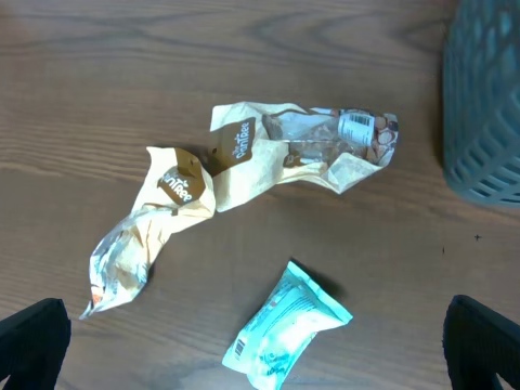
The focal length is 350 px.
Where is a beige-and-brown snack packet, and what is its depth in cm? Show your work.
Location: (174, 200)
Edge pixels: (114, 306), (193, 155)
Apparent span = √((193 - 114)² + (306 - 155)²) = 170 px
Actual span ≈ 18.4 cm
Depth = focal length × actual span / apparent span = 350 × 18.4 / 170 = 37.9 cm
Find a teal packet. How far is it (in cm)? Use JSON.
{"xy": [300, 312], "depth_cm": 33.7}
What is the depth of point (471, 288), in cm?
35.7
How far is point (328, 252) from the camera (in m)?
0.390
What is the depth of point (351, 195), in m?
0.407
